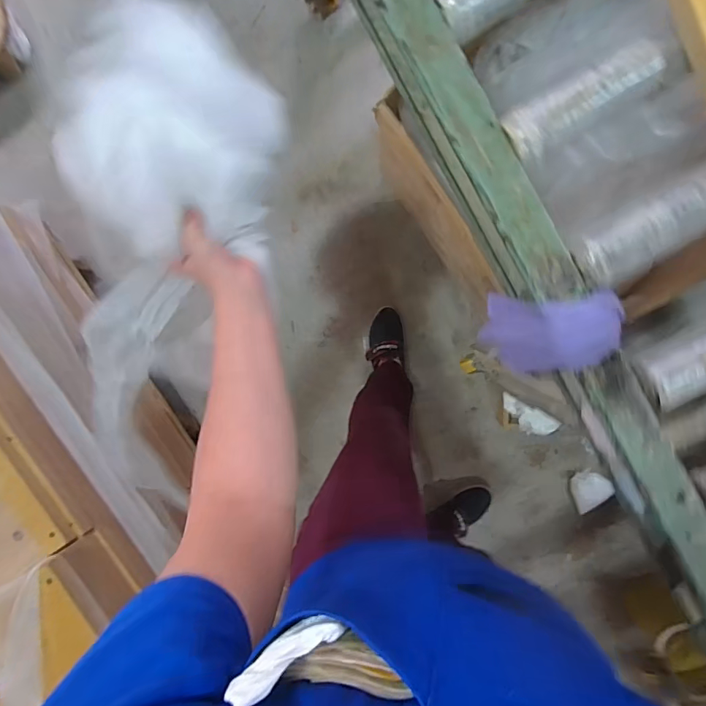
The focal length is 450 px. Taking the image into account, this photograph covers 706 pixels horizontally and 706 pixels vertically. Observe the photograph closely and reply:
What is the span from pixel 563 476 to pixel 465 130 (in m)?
1.057

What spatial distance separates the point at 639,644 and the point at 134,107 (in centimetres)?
163.7

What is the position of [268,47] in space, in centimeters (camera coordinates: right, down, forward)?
(-22.5, -81.4, 118.7)

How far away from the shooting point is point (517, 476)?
1244 millimetres

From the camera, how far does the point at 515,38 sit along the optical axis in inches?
33.32

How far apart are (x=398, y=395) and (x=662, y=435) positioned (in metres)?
0.578

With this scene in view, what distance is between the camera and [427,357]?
1.219 metres

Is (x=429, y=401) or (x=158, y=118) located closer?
(x=158, y=118)

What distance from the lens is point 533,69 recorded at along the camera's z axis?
2.783ft

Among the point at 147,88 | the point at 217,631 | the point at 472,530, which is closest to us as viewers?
the point at 217,631

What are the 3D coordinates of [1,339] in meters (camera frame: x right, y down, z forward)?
(-0.649, -0.025, 0.823)

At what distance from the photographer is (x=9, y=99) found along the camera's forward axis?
1241 mm

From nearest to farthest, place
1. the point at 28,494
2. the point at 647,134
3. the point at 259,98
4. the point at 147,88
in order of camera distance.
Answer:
the point at 147,88 → the point at 259,98 → the point at 28,494 → the point at 647,134

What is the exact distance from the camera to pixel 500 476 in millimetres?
1248

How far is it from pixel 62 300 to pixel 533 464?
1258mm

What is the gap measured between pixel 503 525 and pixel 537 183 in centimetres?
91.7

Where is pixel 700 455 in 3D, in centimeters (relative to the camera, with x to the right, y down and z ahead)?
(39.2, 11.6, 50.3)

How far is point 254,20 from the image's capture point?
1.147m

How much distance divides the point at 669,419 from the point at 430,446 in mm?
771

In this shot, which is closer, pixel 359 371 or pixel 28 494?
pixel 28 494

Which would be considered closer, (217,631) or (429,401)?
(217,631)

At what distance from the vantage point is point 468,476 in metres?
1.248

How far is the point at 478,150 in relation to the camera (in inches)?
18.07
